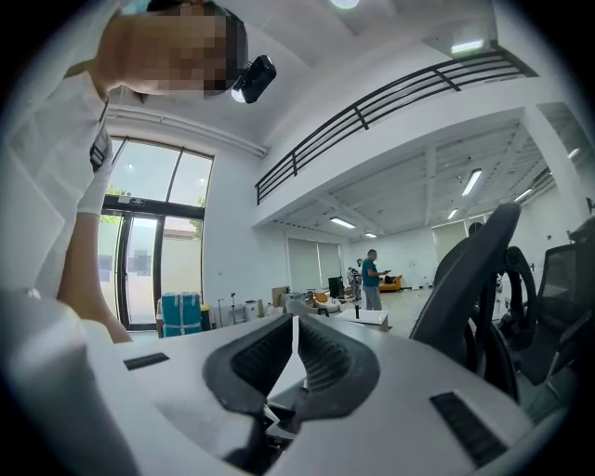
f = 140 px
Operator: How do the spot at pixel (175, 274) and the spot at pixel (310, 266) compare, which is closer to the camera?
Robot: the spot at pixel (175, 274)
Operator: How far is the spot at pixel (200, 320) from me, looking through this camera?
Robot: 1.65 m
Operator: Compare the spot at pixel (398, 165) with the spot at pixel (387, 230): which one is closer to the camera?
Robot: the spot at pixel (398, 165)
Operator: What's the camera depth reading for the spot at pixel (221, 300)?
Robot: 2.79 m
